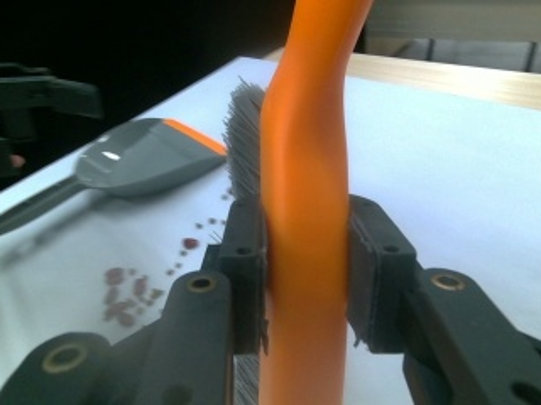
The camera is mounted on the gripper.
1. Estimate how far from the lens the spot at pixel column 401, row 206 is.
A. 504 mm B. 901 mm C. 282 mm D. 158 mm
C. 282 mm
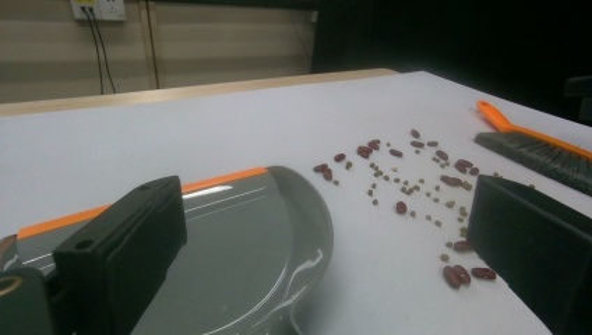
2. Estimate how far from the lens the spot at pixel column 137, row 247 is.
A. 65 mm B. 38 mm
A. 65 mm
